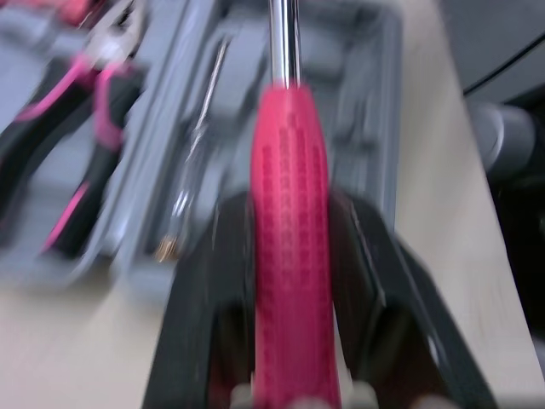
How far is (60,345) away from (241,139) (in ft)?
0.440

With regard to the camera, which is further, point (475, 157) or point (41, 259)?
point (475, 157)

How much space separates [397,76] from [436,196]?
7.7 centimetres

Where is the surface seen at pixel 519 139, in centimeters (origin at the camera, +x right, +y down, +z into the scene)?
(24.5, -6.5, 32.7)

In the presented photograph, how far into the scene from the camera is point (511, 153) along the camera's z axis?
1.075ft

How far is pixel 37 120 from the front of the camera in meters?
0.163

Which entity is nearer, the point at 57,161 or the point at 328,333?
the point at 328,333

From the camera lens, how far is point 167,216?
0.529 ft

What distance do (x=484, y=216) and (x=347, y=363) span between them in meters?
0.177

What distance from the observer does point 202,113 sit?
0.182 m

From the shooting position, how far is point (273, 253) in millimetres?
81

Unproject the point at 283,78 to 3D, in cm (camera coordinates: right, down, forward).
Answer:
(0.3, -3.7, 9.7)

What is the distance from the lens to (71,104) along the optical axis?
0.174 m

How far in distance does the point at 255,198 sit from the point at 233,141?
102 mm

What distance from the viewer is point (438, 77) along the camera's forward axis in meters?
0.244

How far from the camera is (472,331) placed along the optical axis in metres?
0.177

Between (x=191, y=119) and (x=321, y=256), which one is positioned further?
(x=191, y=119)

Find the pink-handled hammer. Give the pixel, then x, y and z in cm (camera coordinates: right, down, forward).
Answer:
(289, 187), at (0.4, -0.4, 8.4)
